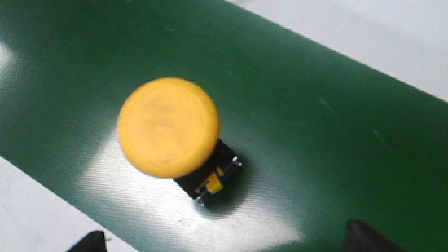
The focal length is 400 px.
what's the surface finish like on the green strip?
It's smooth and shiny, with bright glare patches and a few faint light scuffs.
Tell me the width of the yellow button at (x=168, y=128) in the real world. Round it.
4 centimeters
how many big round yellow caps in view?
one
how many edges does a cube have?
12 edges
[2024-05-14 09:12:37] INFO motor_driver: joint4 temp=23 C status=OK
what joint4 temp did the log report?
23 C
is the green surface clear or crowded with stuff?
mostly clear
